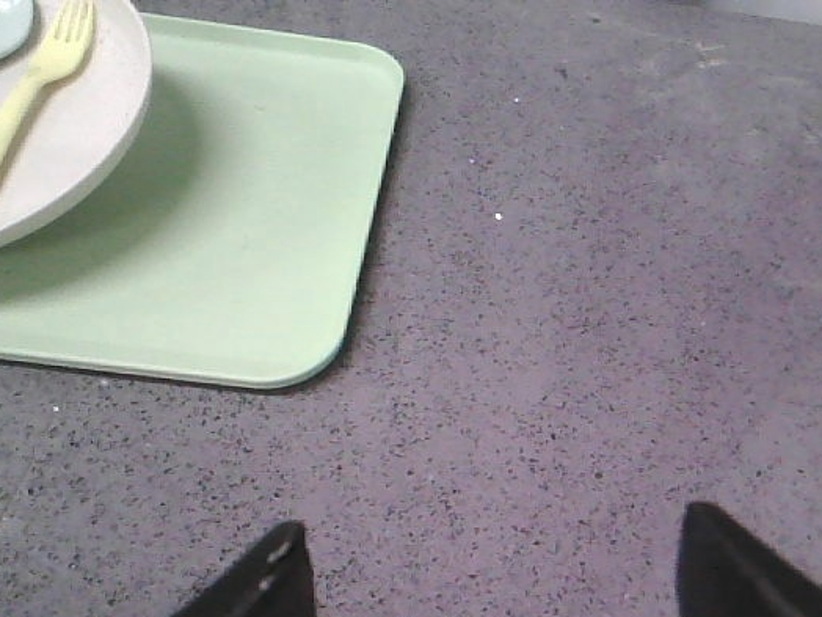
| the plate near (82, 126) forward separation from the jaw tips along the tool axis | 0.353 metres |
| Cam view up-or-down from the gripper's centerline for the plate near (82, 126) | Up |
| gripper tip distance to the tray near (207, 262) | 0.320 metres |
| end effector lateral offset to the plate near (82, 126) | Left: 0.232 metres |
